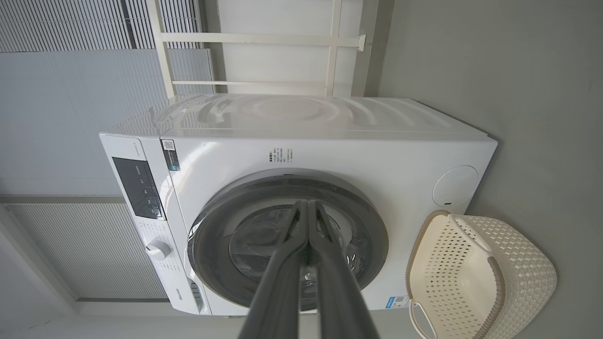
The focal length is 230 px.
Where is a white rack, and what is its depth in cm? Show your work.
Pixel: (333, 41)
Opposite edges: (156, 48), (363, 48)
Apparent span = 363 − 156 = 207 px
Actual span ≈ 85.1 cm
Depth = focal length × actual span / apparent span = 230 × 85.1 / 207 = 94.6 cm
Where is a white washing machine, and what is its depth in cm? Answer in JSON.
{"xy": [220, 157], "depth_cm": 42.9}
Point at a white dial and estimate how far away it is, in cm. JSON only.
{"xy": [158, 248], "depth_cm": 52.9}
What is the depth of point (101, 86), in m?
1.012
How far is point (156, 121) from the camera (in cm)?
47.1
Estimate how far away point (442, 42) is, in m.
0.647
